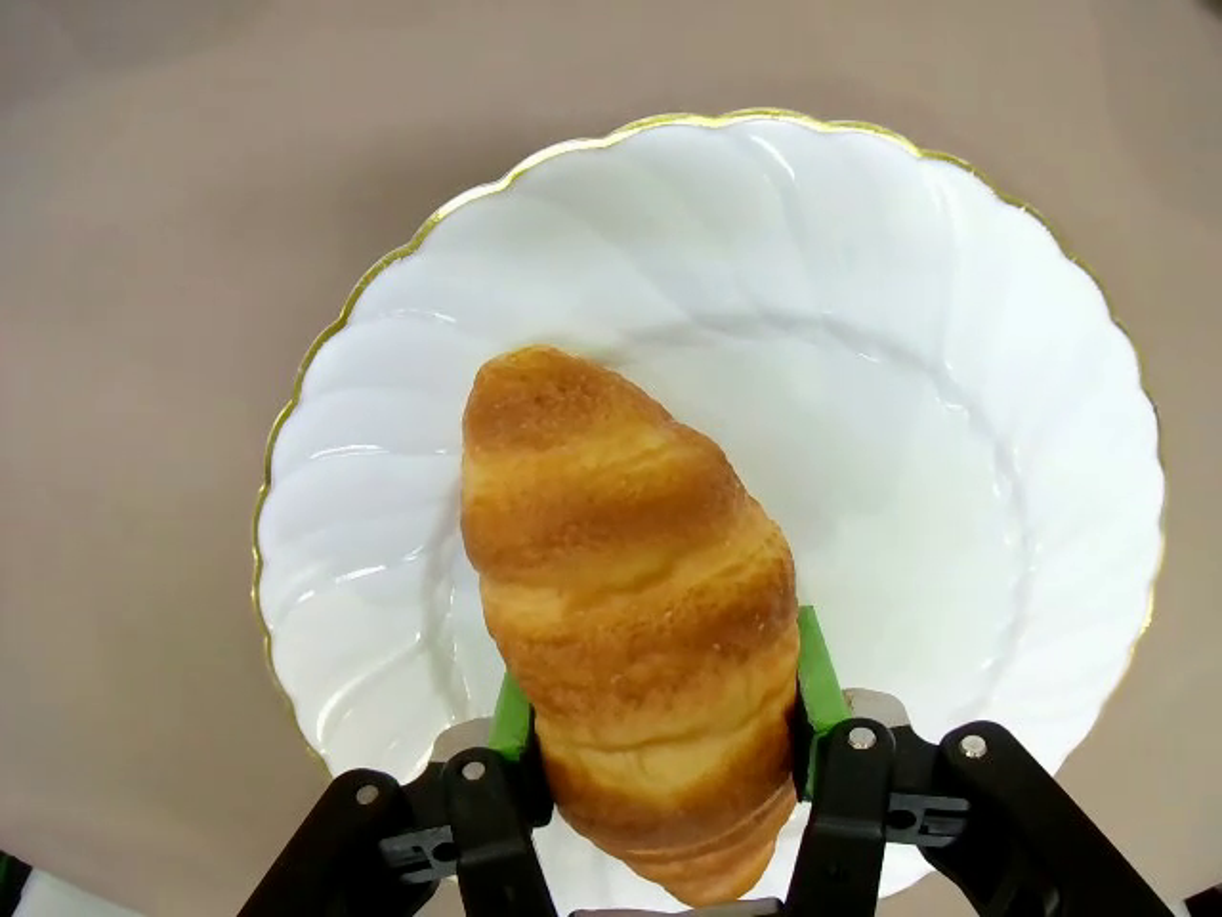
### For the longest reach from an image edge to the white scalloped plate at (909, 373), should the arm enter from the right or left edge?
left

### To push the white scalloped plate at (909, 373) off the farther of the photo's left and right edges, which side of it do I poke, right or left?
right

